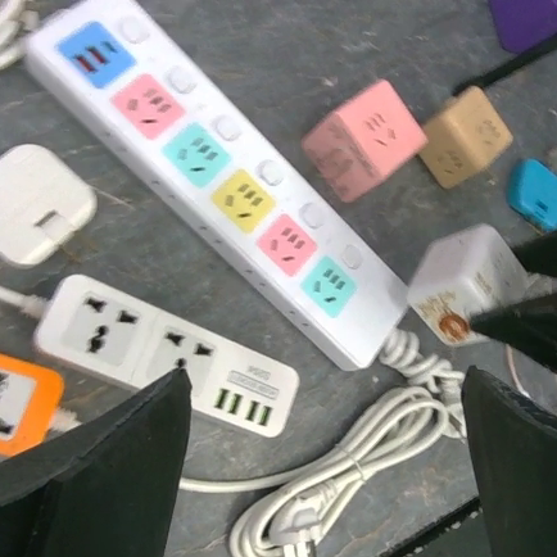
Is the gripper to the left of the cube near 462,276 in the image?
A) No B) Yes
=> B
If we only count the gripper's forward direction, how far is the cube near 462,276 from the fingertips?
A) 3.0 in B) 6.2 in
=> B
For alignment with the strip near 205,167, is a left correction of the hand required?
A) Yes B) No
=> A
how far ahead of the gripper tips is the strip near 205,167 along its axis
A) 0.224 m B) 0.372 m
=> A
